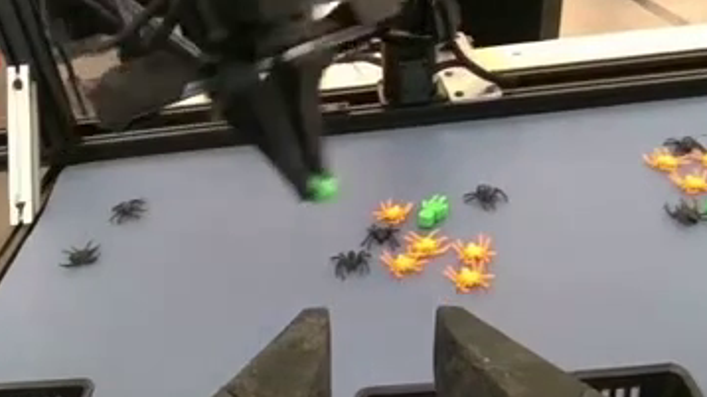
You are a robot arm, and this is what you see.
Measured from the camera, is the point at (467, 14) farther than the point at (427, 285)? yes
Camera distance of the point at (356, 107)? 64.4 cm
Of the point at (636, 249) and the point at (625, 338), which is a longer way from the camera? the point at (636, 249)
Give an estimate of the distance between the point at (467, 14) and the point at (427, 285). 222.2 cm
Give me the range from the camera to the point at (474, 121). 63.3 cm
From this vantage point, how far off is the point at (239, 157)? 61.4 cm
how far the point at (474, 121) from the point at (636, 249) 22.6 cm
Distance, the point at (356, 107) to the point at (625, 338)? 35.0 cm
